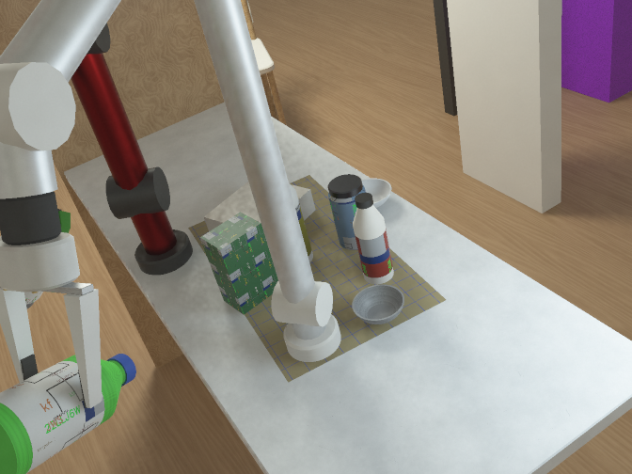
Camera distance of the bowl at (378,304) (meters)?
1.176

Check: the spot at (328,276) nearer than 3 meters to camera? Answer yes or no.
yes

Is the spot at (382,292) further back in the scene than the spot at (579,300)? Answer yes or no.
no

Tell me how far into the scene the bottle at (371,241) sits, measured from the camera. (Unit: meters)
1.168

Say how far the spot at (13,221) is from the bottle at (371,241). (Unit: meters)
0.697

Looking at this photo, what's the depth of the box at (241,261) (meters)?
1.186

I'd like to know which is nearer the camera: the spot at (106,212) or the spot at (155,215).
spot at (155,215)

